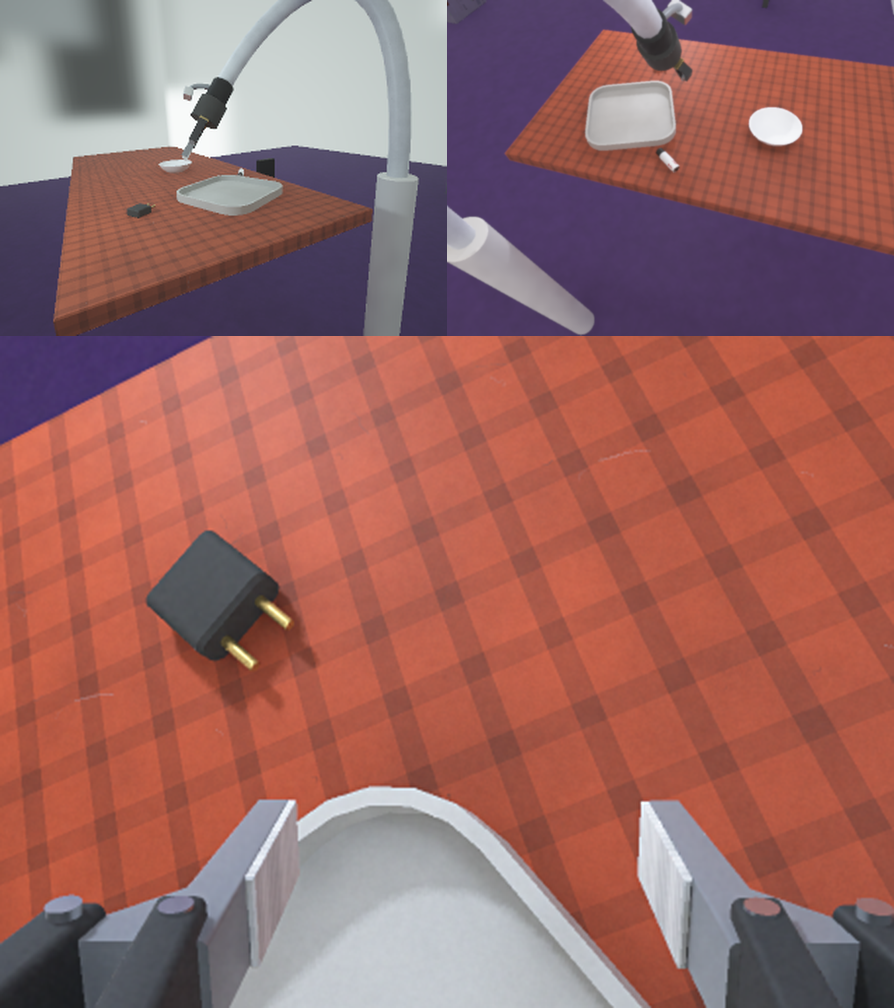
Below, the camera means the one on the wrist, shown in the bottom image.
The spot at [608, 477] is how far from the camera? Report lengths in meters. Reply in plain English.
The spot at [608, 477] sits 0.269 meters from the camera.
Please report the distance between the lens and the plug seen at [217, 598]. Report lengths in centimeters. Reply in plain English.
The plug seen at [217, 598] appears at a camera distance of 28.2 centimeters.
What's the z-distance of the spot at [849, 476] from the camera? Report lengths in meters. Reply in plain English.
The spot at [849, 476] has a depth from the camera of 0.244 meters.
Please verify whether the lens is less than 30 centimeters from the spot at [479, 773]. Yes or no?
yes
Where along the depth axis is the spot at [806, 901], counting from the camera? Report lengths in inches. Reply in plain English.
Measured from the camera, the spot at [806, 901] is 8.3 inches away.
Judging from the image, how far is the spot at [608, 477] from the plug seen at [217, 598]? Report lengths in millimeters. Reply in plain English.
A string stretched from the spot at [608, 477] to the plug seen at [217, 598] would measure 146 millimeters.
